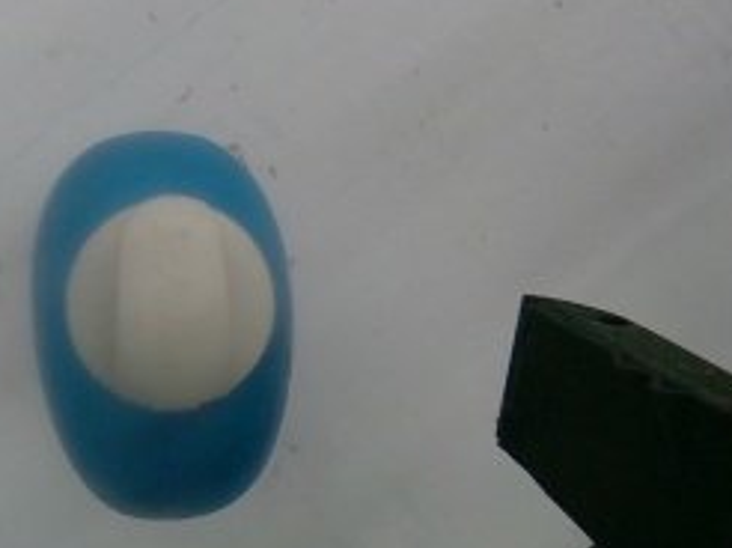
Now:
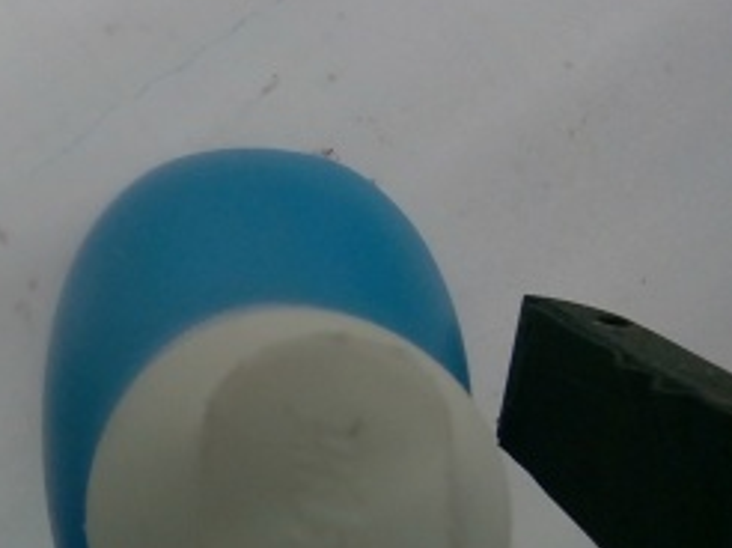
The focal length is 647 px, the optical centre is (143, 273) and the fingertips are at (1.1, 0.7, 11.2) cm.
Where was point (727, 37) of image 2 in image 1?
[530, 47]
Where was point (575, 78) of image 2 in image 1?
[421, 82]
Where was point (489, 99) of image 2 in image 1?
[357, 100]
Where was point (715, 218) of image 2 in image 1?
[534, 187]
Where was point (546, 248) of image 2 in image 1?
[411, 218]
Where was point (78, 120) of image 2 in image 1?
[29, 129]
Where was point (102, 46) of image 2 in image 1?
[46, 67]
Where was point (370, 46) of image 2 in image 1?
[263, 61]
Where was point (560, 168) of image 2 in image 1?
[416, 153]
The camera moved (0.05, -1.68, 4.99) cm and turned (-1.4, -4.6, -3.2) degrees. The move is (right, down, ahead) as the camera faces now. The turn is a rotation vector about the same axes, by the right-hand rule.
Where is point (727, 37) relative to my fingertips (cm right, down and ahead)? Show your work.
Same point in image 1: (530, 47)
Lens distortion: small
Corrected for the turn = (530, 47) rotated by (1.4, 4.6, 3.2) degrees = (622, 41)
Parallax in x = 622 − 727 = -105 px
Pixels from centre = 622 − 143 = 479 px
Depth = (focal length × move right − pixels from centre × move ahead) / parallax = (647 × 0.05 − 479 × 4.99) / (-105) = (32.35 − 2390.21) / (-105) = -2357.86 / (-105) = 22.5 cm
Right of the camera ≈ 20.5 cm
Down from the camera ≈ -8.3 cm
Offset = (right, down, depth) − fingertips = (20.5, -8.3, 22.5) − (1.1, 0.7, 11.2) = (19.4, -9.0, 11.3) cm
If I closed now, would that point be between the fingertips? no
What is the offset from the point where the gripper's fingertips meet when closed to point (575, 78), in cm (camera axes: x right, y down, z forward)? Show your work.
Same point in image 1: (421, 82)
Lens distortion: small
Corrected for the turn = (421, 82) rotated by (1.4, 4.6, 3.2) degrees = (499, 75)
Parallax in x = 499 − 575 = -76 px
Pixels from centre = 499 − 143 = 356 px
Depth = (focal length × move right − pixels from centre × move ahead) / parallax = (647 × 0.05 − 356 × 4.99) / (-76) = (32.35 − 1776.44) / (-76) = -1744.09 / (-76) = 22.9 cm
Right of the camera ≈ 15.5 cm
Down from the camera ≈ -7.0 cm
Offset = (right, down, depth) − fingertips = (15.5, -7.0, 22.9) − (1.1, 0.7, 11.2) = (14.4, -7.7, 11.7) cm
If I closed now, would that point be between the fingertips? no
